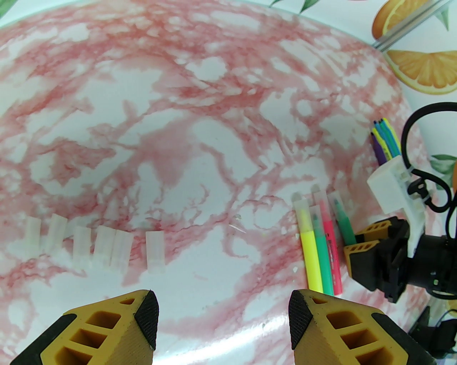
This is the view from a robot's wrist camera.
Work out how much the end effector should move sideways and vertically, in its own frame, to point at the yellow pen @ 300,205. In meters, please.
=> Move the gripper 0.095 m to the right and 0.051 m down.
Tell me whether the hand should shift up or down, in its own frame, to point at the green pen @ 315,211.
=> In the tool frame, the vertical direction toward the green pen @ 315,211 is down.
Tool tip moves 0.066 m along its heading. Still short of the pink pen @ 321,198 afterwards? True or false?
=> True.
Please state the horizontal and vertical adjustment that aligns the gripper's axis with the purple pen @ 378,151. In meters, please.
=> Aligning the claw with the purple pen @ 378,151 in the gripper frame takes 0.277 m to the right and 0.022 m down.
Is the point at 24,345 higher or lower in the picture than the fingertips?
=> In the picture, the point at 24,345 appears lower than the fingertips.
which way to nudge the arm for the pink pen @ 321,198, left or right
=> The answer is right.
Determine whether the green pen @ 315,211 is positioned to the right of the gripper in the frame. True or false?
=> True.
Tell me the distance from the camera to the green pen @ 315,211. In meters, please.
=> Roughly 0.245 m from the viewpoint.
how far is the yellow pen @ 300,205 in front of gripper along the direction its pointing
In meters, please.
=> 0.145 m more.
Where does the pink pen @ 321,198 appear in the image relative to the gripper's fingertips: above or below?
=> The pink pen @ 321,198 appears above the gripper's fingertips in the image.
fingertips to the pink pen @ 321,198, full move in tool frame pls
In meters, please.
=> The fingertips will meet the pink pen @ 321,198 after a gripper-frame move of 0.126 m to the right, 0.051 m down and 0.158 m forward.
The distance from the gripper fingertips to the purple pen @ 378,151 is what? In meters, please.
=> Looks like 0.375 m.
